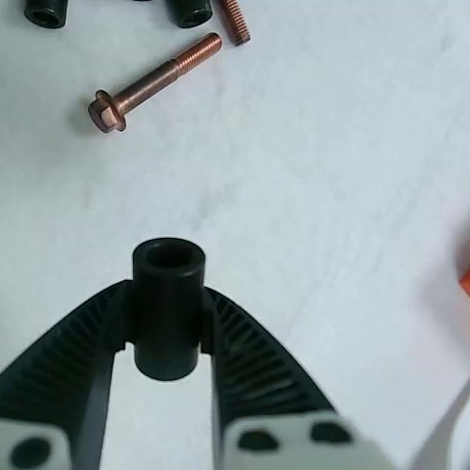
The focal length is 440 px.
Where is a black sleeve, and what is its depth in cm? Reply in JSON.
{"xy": [169, 278], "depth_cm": 12.0}
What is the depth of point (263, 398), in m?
0.087
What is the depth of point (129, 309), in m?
0.131
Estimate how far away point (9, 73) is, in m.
0.198
